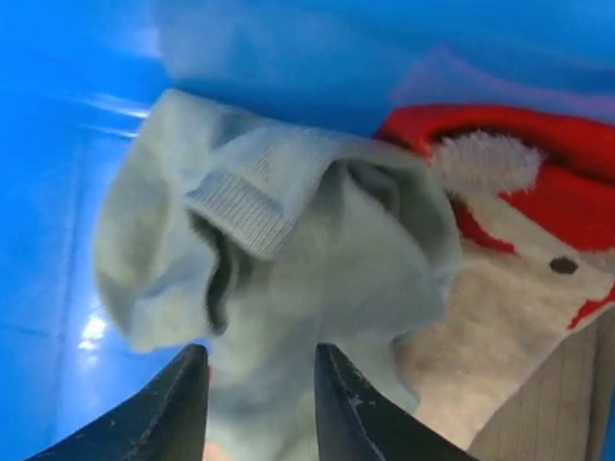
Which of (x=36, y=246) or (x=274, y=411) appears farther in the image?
(x=36, y=246)

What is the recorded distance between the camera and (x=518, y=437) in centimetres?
18.6

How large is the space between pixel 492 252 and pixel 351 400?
0.266 ft

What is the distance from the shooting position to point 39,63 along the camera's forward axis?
6.90 inches

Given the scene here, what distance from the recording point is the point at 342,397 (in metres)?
0.103

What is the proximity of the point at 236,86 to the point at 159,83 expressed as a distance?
0.028 m

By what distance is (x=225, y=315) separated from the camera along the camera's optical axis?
0.514 feet

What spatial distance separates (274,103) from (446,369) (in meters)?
0.090

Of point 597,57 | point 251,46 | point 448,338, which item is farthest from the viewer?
point 448,338

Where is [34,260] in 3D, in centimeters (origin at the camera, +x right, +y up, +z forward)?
(-9.3, -1.0, 20.1)

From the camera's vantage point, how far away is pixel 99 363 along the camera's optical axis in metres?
0.207

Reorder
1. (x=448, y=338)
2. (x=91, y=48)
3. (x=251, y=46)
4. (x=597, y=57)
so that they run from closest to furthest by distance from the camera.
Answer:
(x=597, y=57)
(x=251, y=46)
(x=91, y=48)
(x=448, y=338)

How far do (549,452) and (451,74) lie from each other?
137 millimetres

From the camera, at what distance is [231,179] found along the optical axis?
0.485 feet

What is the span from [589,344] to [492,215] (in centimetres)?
6.4

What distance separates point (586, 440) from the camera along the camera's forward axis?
0.184m

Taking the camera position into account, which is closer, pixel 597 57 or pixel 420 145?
pixel 597 57

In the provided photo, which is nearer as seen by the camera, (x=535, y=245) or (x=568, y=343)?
(x=535, y=245)

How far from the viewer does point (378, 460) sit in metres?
0.076

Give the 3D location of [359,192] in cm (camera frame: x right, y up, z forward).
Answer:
(1.2, 0.9, 15.0)

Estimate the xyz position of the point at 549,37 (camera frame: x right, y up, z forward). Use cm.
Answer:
(3.1, 2.5, 8.0)

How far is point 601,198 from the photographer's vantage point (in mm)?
114

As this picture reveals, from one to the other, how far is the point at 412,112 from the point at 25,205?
5.45 inches
